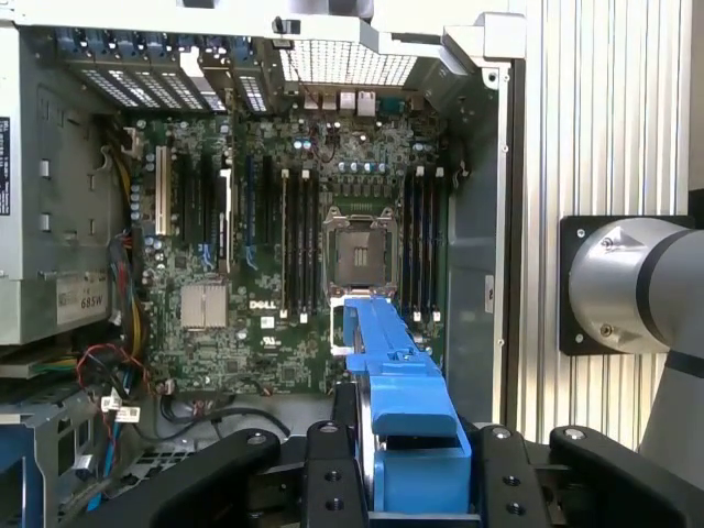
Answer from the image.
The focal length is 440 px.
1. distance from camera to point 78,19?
28.1 cm
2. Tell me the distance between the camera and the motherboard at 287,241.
44.8 cm
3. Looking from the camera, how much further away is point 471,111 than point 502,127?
7.4 cm
